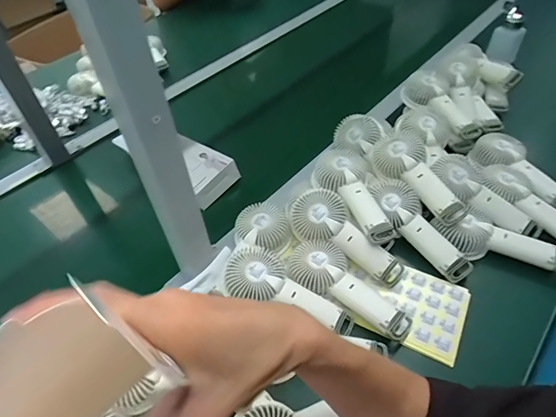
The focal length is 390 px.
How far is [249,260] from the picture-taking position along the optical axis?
1.697 ft

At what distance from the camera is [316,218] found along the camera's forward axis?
56.0 cm

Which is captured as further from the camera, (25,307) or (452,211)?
(452,211)

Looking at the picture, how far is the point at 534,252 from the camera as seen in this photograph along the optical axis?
53.9 centimetres

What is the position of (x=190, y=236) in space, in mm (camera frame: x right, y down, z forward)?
(-119, 38, 525)

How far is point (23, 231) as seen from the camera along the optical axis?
157.8cm

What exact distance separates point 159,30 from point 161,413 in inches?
56.90

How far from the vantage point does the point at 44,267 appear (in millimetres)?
1719

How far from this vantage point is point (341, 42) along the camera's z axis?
163.5 cm

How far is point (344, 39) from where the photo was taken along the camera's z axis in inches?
63.93

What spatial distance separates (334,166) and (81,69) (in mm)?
605

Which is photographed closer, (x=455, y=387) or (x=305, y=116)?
(x=455, y=387)

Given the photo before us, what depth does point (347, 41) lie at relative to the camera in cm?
163.5

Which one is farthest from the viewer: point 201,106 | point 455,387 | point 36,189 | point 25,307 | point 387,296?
point 201,106

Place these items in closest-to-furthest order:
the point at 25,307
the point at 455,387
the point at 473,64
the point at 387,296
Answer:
the point at 25,307, the point at 455,387, the point at 387,296, the point at 473,64

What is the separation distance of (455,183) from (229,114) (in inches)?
51.79

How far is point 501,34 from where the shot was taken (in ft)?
2.790

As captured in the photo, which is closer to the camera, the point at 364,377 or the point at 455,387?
the point at 364,377

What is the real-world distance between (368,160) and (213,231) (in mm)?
298

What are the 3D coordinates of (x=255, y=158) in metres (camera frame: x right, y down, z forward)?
(-0.113, -0.251, 1.936)

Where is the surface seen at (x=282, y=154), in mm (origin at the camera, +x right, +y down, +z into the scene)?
(25, -270, 1933)

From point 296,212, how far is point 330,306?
145mm

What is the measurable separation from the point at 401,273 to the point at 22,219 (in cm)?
157.2
